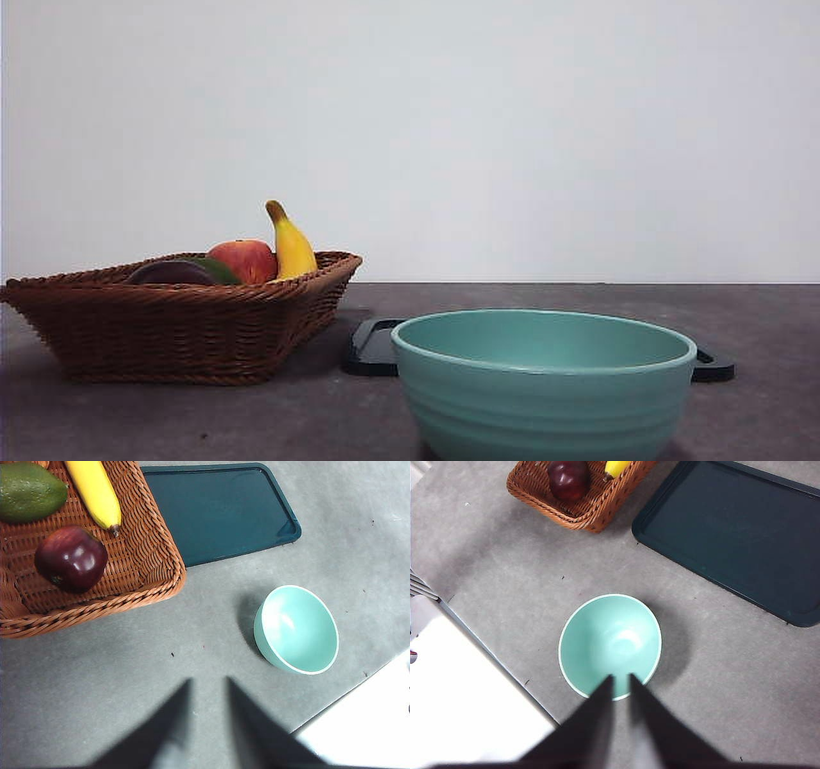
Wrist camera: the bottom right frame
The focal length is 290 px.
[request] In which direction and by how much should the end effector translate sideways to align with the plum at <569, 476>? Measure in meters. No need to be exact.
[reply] 0.07 meters to the left.
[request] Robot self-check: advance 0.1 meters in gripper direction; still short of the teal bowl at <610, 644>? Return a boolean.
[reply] True
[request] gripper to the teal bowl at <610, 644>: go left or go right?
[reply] Left.
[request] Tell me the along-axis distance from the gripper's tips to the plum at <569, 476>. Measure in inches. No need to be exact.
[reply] About 14 inches.
